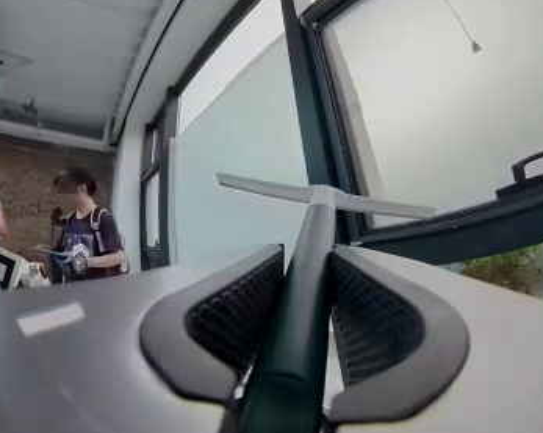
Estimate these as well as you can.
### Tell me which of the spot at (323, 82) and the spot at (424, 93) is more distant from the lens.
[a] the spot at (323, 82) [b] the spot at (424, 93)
a

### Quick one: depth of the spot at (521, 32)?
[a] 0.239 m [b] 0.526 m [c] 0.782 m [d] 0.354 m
a

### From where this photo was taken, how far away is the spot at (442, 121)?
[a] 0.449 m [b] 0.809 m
a

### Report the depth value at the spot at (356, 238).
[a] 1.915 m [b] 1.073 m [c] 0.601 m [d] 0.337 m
c

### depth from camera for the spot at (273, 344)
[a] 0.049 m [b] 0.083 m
b

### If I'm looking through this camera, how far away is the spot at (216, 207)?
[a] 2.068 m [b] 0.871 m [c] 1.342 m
c

